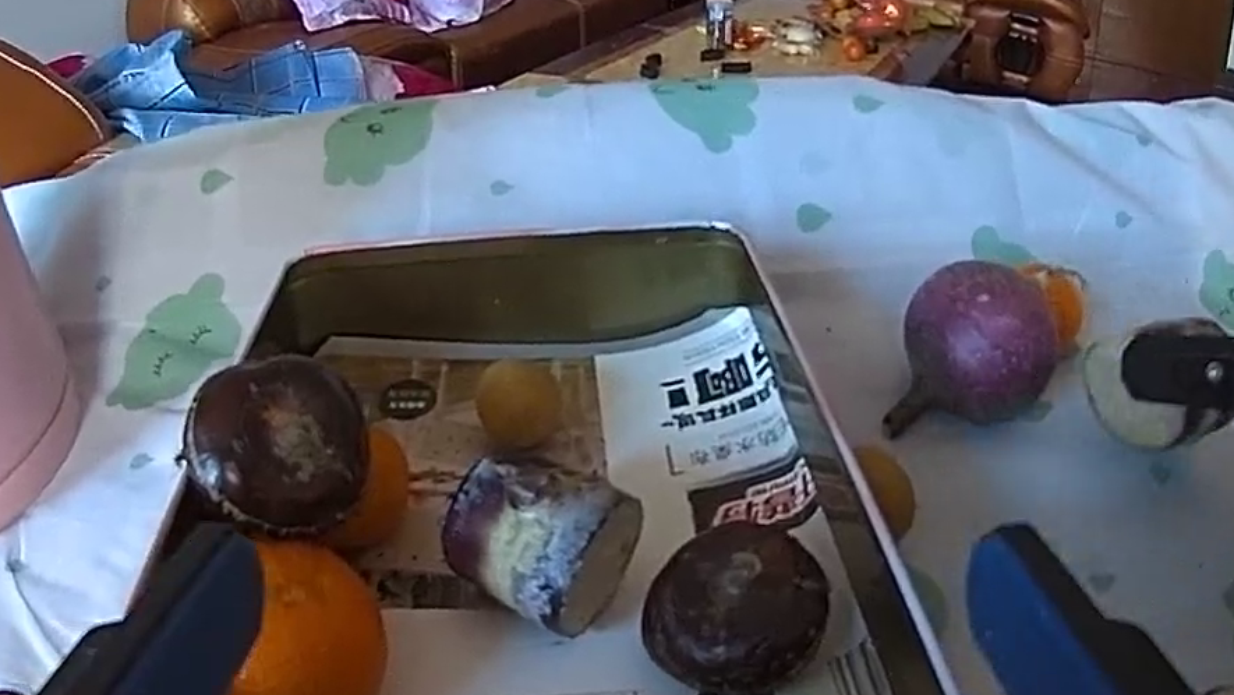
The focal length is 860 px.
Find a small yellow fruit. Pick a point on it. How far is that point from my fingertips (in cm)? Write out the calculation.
Where the fingertips would meet: at (609, 512), depth ≈ 13.1 cm
Small yellow fruit: at (515, 402), depth ≈ 24.4 cm
Forward = object depth − fingertip depth = 24.4 − 13.1 = 11.3 cm
Right of the fingertips ≈ -2.7 cm
Down from the fingertips ≈ -0.2 cm
Total distance = √(forward² + right² + down²) = √(11.3² + (-2.7)² + (-0.2)²) = 11.6 cm
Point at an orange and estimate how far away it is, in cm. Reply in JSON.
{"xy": [314, 666], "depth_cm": 14.9}
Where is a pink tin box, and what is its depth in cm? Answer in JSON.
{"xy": [562, 295], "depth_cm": 28.7}
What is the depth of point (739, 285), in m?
0.279
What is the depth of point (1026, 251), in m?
0.326
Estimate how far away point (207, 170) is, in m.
0.322
